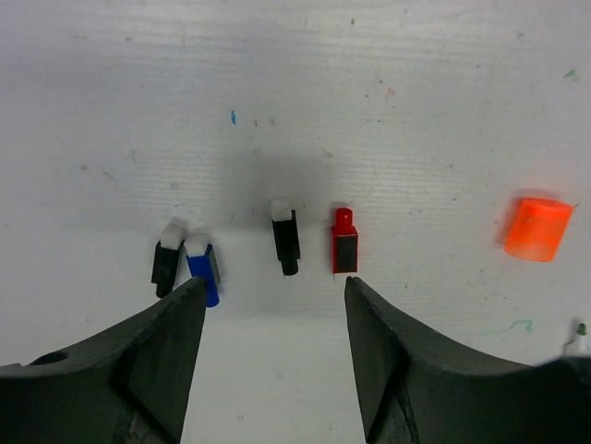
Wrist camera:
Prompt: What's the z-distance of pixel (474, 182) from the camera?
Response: 18.6 cm.

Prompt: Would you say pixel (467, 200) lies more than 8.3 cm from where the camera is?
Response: yes

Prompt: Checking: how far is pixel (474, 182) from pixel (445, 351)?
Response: Straight line: 12.9 cm.

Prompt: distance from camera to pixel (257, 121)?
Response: Its depth is about 16.9 cm.

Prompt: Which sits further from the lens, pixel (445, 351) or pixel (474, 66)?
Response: Pixel (474, 66) is further away.

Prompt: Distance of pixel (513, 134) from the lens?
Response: Approximately 17.6 cm.

